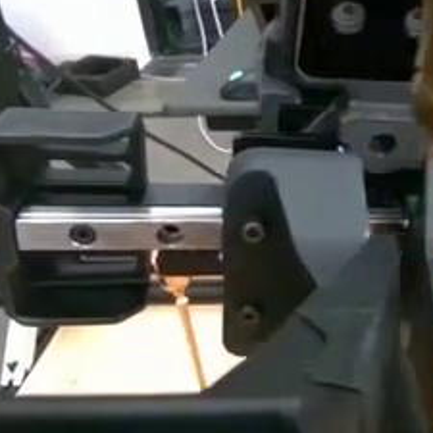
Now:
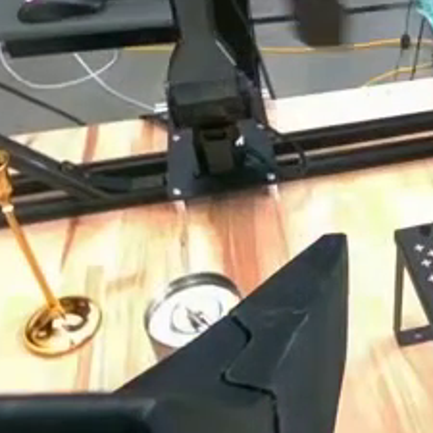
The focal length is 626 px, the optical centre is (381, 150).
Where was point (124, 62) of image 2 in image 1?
hidden
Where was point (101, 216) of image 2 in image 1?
hidden
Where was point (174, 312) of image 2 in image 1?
out of view
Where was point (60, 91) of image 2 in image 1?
hidden
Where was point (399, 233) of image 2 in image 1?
out of view
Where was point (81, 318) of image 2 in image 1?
hidden
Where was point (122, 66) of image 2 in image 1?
hidden
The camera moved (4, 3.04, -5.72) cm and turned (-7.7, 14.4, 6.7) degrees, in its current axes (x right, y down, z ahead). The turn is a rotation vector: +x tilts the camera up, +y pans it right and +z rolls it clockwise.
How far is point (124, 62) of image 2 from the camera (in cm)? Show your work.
In image 1: hidden, so can't triangulate
Depth ≈ 264.0 cm
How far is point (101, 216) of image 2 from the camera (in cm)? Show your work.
In image 1: hidden, so can't triangulate
Depth ≈ 70.5 cm
